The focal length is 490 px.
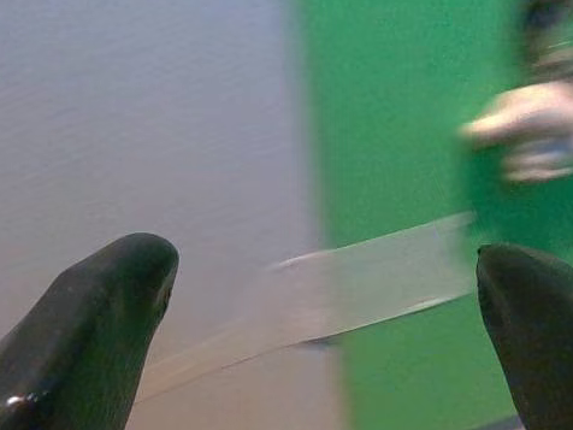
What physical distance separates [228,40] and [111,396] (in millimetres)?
142

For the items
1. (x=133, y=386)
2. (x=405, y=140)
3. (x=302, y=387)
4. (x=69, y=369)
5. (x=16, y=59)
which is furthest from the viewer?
(x=302, y=387)

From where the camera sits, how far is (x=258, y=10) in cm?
17.8

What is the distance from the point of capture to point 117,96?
18.2cm

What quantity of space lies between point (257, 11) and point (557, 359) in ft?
0.497

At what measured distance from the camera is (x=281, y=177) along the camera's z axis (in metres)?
0.204

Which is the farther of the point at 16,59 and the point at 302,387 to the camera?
the point at 302,387

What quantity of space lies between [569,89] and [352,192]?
9.1 centimetres

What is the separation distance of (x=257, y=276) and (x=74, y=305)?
0.154 m

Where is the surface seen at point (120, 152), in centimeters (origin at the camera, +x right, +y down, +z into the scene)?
(-6.4, -2.4, 18.9)

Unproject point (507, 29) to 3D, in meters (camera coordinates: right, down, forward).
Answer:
(0.084, -0.071, 0.187)

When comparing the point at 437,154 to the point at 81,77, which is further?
the point at 437,154

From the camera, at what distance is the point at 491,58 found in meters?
0.191

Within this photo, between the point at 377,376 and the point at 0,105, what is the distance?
0.694ft

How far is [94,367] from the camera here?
66mm

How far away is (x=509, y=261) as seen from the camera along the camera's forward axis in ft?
0.294

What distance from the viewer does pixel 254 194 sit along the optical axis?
0.206 m

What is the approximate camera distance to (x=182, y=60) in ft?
0.597

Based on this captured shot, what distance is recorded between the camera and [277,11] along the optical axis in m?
0.179

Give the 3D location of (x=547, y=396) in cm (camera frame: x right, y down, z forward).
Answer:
(4.0, 2.8, 7.6)

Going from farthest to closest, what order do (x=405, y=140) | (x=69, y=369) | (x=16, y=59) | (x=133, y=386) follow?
(x=405, y=140), (x=16, y=59), (x=133, y=386), (x=69, y=369)

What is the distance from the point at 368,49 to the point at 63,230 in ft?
0.461
